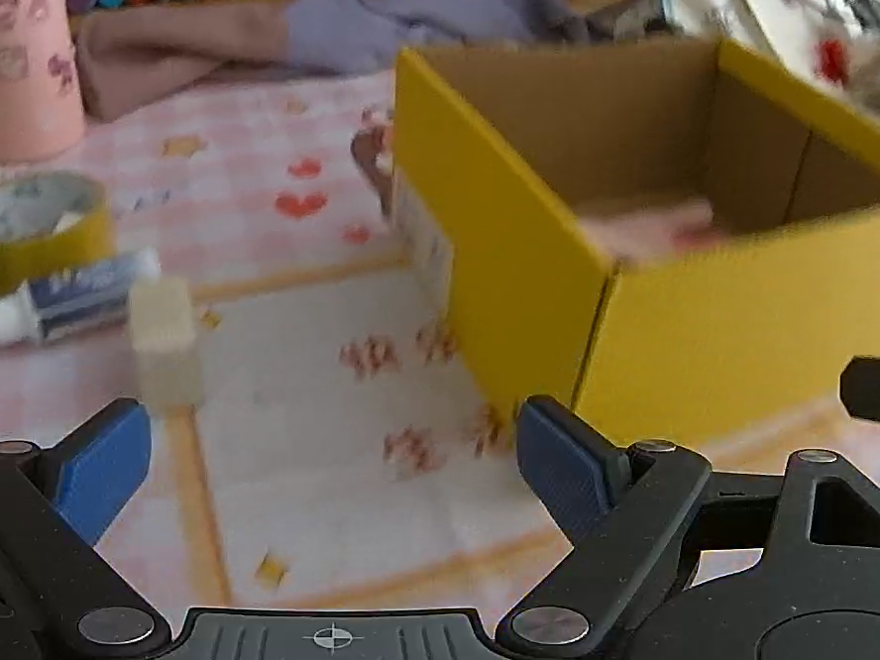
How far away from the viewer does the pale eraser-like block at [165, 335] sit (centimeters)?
Its depth is about 31.2 cm.
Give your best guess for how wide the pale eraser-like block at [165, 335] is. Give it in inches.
1.1 in, roughly.
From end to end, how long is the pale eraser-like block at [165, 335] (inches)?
close to 2.4 in
